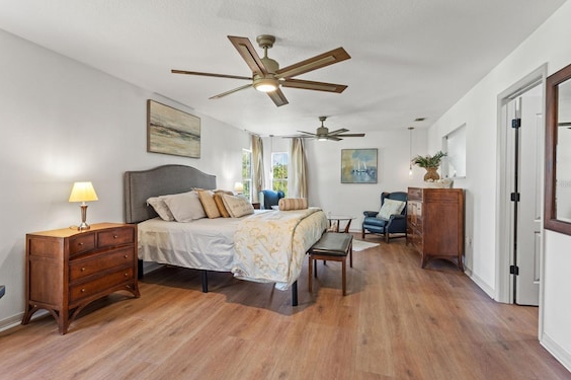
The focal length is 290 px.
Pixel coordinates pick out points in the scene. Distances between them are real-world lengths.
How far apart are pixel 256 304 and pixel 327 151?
528cm

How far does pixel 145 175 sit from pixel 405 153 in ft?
19.2

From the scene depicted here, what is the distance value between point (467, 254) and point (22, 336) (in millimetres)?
4929

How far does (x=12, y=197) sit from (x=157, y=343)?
1742 millimetres

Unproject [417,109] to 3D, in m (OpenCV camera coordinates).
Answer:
(2.22, -1.35, 5.04)

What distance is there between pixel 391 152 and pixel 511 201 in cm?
426

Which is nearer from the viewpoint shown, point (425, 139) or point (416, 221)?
point (416, 221)

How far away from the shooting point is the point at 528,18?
2.27 m

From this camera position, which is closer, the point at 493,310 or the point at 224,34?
the point at 224,34

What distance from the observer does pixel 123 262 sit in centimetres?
288

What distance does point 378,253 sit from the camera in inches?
202

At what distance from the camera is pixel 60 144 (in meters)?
2.76

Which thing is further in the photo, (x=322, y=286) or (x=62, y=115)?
(x=322, y=286)

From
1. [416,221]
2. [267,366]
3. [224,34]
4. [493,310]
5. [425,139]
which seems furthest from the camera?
[425,139]

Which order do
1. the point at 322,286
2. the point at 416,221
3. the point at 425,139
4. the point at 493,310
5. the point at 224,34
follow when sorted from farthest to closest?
1. the point at 425,139
2. the point at 416,221
3. the point at 322,286
4. the point at 493,310
5. the point at 224,34

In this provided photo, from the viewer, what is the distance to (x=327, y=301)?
10.2ft

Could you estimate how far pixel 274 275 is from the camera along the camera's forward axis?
115 inches

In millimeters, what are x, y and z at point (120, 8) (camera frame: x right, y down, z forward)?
(-1178, -1295, 2012)

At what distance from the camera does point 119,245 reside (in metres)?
2.86

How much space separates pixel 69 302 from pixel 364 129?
6185 millimetres

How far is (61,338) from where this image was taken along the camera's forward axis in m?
2.25

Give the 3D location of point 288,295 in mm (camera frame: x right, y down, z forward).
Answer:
(20, 1162, 3279)

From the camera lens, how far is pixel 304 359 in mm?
2099
